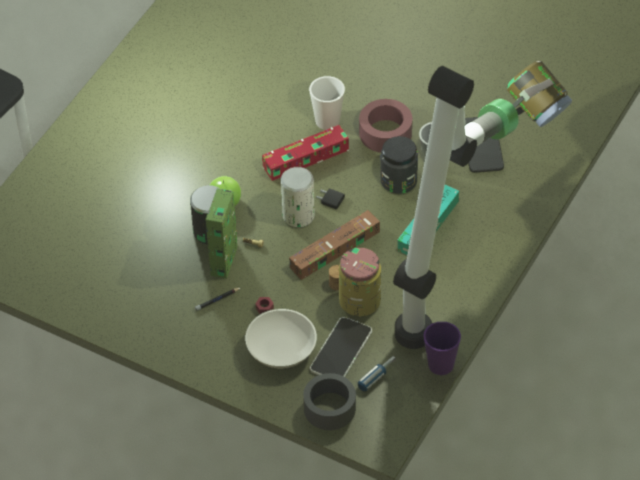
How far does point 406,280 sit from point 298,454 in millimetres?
1092

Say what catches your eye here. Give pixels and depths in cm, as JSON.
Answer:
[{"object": "bowl", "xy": [281, 338], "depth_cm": 446.4}, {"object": "jar", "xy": [359, 282], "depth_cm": 441.4}]

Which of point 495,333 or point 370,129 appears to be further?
point 495,333

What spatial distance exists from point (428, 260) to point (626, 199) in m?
1.60

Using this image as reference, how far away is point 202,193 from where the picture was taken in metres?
4.57

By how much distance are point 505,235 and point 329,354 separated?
47.6cm

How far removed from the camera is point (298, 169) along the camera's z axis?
4.59 meters

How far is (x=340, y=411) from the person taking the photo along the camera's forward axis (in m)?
4.30

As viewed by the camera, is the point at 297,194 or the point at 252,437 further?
the point at 252,437

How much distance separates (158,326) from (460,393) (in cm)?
113.2

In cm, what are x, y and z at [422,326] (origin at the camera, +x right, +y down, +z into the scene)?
(20.3, 17.1, 442.4)

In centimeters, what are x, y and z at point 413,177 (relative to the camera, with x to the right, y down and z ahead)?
(19.5, -13.1, 467.6)

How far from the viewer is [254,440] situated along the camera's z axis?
531.4 centimetres

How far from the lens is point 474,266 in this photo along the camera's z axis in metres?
4.58

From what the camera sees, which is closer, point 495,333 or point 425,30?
point 425,30

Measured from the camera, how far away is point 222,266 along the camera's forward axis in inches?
178.68

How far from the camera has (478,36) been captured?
498.9 centimetres

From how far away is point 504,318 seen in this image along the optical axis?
18.144ft
